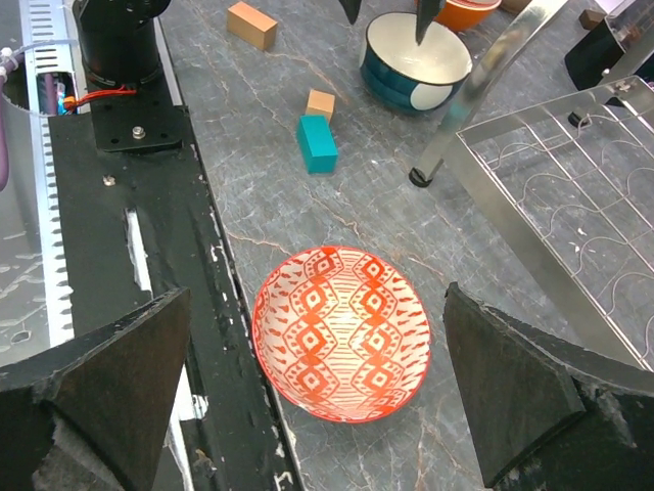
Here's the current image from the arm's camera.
Find out if the spot at pixel (x=249, y=458) is farther than 17 centimetres from the camera
Yes or no?
yes
Distance of the red-patterned bowl at pixel (x=340, y=332) from the lens? No need to be exact. Write numbers in words.
thirty-three centimetres
So how far away from us is the spot at pixel (x=339, y=307) in this picture? No need to be exact. Write numbers in words.
thirty-three centimetres
between the spot at pixel (x=247, y=258) and the spot at pixel (x=384, y=152) which is further from camera
the spot at pixel (x=384, y=152)
